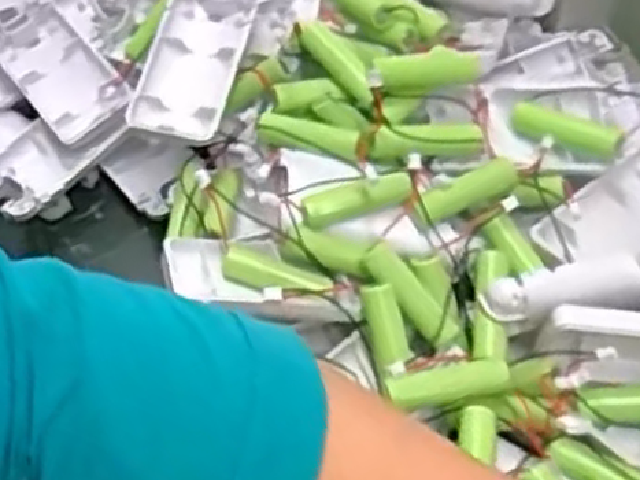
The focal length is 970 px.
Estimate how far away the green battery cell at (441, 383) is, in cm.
38.8
